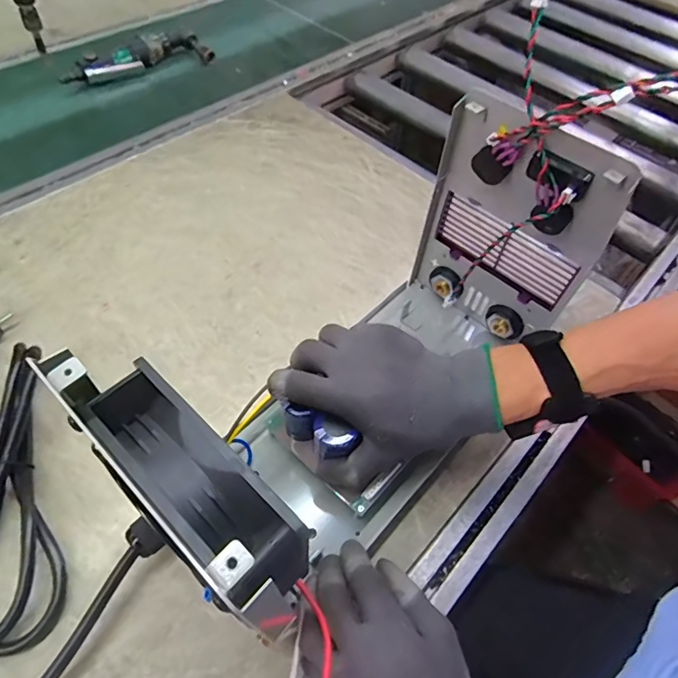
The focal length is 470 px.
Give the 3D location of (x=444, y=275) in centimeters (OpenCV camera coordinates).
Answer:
(11.0, -6.6, 49.1)

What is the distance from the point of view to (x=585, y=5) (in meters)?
1.23

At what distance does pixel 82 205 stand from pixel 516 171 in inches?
20.42

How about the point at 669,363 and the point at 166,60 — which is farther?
the point at 166,60

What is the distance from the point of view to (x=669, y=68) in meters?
1.06

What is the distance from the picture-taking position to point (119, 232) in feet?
1.87

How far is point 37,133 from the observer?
691 millimetres

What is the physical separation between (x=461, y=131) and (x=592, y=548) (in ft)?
3.75

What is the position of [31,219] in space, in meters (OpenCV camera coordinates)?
(-0.376, -0.146, 0.574)

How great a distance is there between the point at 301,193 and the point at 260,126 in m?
0.17

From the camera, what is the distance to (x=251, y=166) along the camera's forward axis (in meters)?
0.66

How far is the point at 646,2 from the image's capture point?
1272 millimetres

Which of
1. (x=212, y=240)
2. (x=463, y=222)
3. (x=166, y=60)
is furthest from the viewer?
(x=166, y=60)

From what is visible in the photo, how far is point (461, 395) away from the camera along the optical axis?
12.87 inches

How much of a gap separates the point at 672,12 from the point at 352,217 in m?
1.26

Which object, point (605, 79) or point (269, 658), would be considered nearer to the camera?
point (269, 658)

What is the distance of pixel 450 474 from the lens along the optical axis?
0.43 metres

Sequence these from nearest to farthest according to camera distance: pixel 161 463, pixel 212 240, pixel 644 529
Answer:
pixel 161 463, pixel 212 240, pixel 644 529

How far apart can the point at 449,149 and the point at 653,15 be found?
1.31 metres

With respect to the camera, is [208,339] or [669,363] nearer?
[669,363]

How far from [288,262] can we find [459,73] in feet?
2.01

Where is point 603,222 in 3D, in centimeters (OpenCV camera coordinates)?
(18.7, -8.2, 33.2)

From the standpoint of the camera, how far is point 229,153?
673 mm
